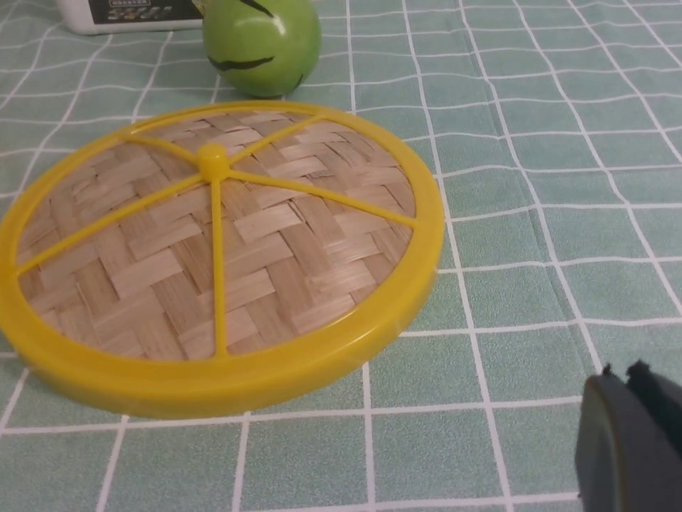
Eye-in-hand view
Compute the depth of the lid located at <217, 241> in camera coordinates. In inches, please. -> 11.4
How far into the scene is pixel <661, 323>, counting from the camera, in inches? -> 11.0
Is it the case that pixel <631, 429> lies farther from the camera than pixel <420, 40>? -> No.
